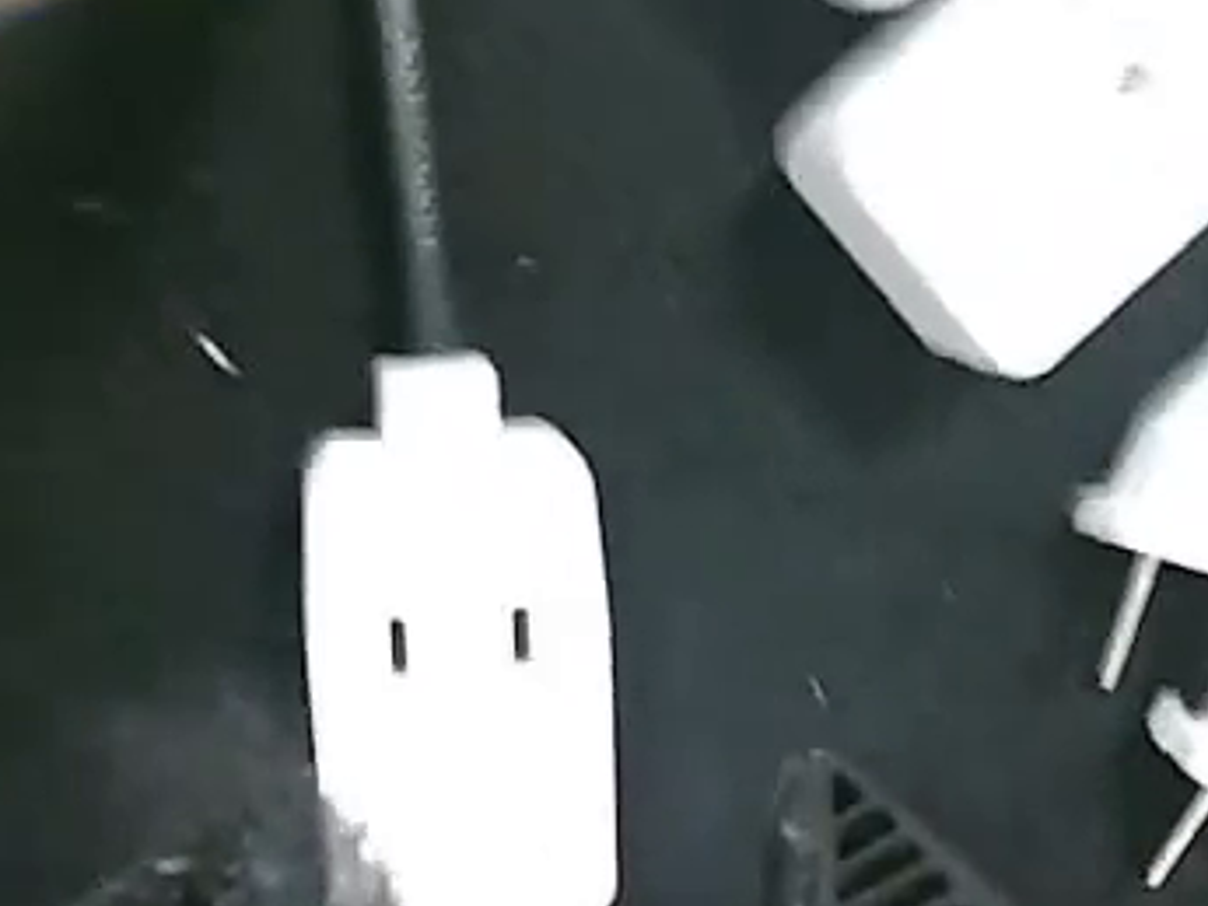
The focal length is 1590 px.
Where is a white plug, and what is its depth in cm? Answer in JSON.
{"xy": [456, 578], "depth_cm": 14.8}
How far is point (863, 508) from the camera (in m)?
0.172
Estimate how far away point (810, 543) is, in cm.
17.3
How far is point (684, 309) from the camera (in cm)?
16.4
